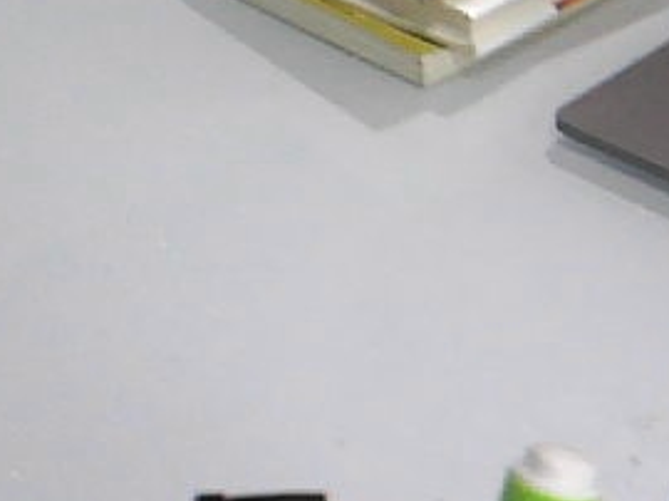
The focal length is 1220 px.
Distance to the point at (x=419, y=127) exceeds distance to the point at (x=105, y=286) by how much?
roughly 0.080 m
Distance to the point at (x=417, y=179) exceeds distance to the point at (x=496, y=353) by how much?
roughly 0.080 m
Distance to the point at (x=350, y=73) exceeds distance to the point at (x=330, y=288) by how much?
roughly 0.118 m
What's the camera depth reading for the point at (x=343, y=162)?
roughly 0.475 m
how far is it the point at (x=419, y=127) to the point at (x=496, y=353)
roughly 0.138 m
